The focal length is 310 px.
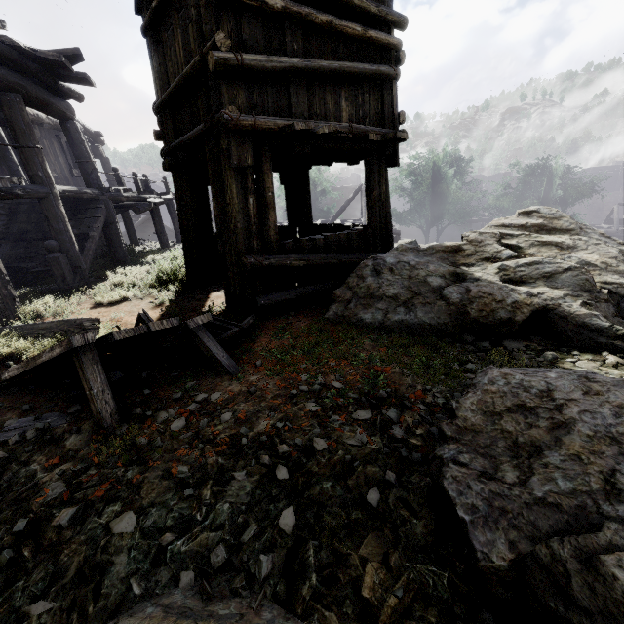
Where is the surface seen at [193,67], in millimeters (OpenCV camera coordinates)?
(-1793, -3697, 4723)

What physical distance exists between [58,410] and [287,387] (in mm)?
2308

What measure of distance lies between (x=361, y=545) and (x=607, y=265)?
5.20 metres

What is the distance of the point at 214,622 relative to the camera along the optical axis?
1.59 m

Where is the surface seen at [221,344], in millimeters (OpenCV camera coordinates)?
(-1213, 439, 4195)

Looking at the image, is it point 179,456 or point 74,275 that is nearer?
point 179,456

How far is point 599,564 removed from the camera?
111cm

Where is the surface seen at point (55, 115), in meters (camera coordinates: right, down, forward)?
(-6.65, -5.08, 8.07)

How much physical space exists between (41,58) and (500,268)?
1018 cm

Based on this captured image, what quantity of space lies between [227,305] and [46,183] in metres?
5.59

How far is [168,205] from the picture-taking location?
16000 millimetres

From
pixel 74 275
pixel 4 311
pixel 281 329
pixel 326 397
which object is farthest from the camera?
pixel 74 275

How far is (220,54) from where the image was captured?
403 cm

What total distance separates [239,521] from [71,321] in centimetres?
409

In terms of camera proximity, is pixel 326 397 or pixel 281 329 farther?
pixel 281 329

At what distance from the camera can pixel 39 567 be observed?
6.21ft

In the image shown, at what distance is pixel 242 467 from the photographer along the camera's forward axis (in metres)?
2.34

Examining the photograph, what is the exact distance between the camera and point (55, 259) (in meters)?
7.20

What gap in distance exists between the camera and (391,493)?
80.2 inches

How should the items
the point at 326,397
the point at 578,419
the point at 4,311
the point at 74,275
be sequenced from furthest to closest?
the point at 74,275 → the point at 4,311 → the point at 326,397 → the point at 578,419

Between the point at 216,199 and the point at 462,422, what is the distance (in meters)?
4.96

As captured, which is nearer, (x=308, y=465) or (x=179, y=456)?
(x=308, y=465)

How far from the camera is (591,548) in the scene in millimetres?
1181
